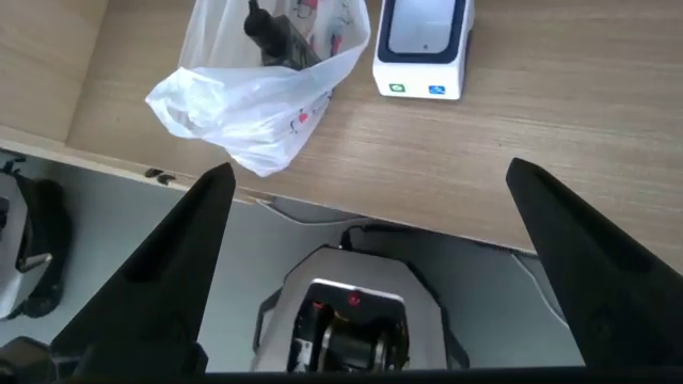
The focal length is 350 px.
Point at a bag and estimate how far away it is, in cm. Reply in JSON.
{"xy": [233, 102], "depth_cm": 35.9}
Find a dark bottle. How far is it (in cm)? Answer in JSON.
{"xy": [288, 52], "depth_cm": 38.7}
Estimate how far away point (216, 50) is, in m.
0.453
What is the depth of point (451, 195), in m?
0.394
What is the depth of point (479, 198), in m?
0.384
